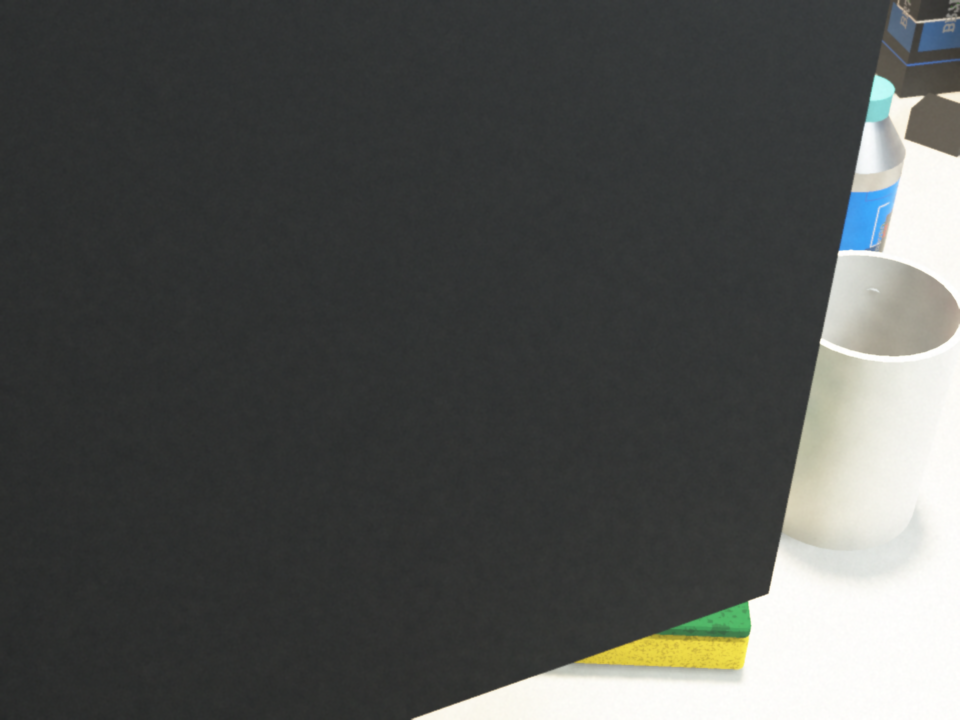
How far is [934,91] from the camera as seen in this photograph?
0.937 meters

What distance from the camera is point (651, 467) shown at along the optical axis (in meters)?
0.410

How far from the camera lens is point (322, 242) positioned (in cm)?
31.2

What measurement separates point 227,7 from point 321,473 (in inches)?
5.29

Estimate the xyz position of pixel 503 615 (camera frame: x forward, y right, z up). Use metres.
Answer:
(0.426, 0.007, -0.082)

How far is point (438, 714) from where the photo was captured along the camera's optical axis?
21.32 inches

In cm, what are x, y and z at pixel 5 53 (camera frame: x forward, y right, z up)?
(25.6, -9.1, 5.9)

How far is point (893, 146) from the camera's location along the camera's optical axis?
2.329 ft

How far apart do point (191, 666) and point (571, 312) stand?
5.86 inches

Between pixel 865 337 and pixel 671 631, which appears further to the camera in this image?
pixel 865 337

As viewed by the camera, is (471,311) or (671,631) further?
(671,631)

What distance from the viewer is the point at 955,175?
0.857 m

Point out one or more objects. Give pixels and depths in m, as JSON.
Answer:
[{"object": "mug", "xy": [873, 402], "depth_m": 0.552}]

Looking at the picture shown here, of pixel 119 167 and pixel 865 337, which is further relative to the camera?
pixel 865 337

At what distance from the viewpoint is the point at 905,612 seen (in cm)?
58.1

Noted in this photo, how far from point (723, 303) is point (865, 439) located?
0.215 meters

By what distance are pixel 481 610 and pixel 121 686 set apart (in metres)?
0.111

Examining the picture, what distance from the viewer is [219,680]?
0.390 meters
